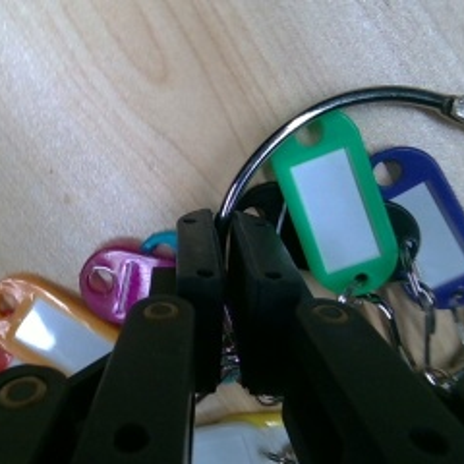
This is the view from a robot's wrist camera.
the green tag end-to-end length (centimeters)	4.5
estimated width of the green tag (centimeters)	2.2
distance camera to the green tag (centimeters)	10.6
